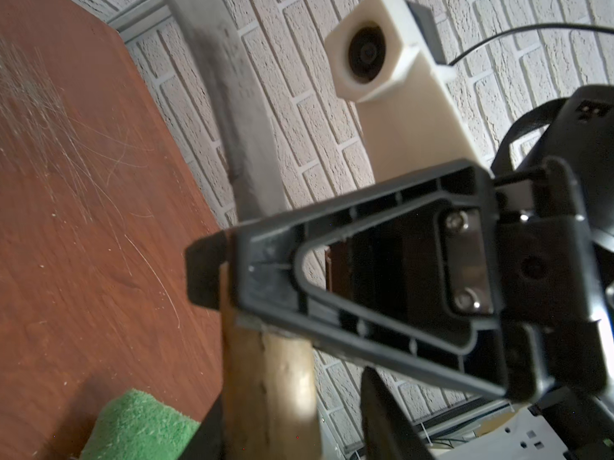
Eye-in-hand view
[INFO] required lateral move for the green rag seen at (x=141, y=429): Left.
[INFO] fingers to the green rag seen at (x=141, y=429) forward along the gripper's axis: 4.2 centimeters.
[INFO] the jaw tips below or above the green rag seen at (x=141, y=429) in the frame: Above.
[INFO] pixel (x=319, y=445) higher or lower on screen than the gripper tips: Lower.
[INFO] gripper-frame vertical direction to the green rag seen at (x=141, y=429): Down.
